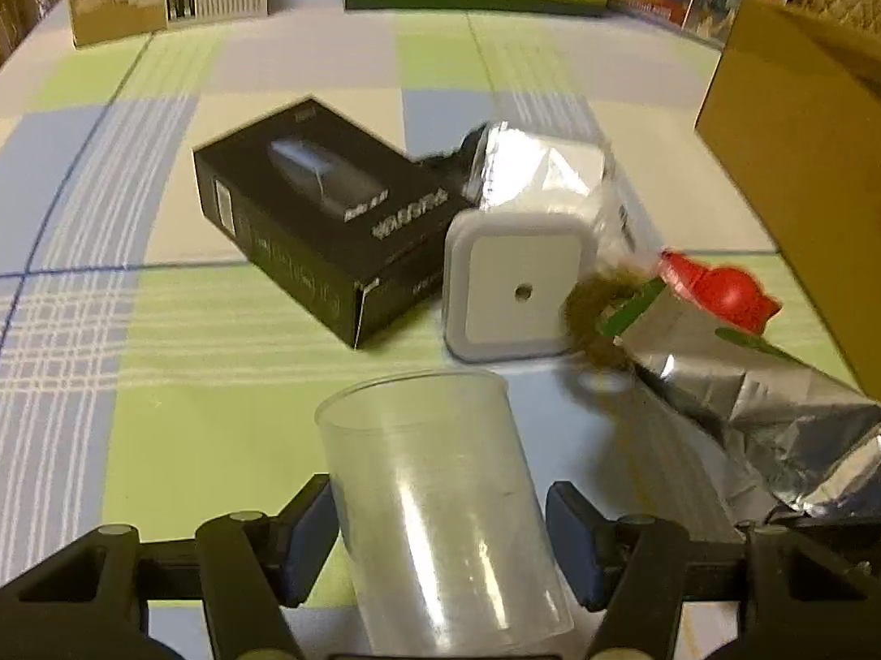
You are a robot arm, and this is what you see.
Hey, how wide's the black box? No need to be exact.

Something like 9 cm.

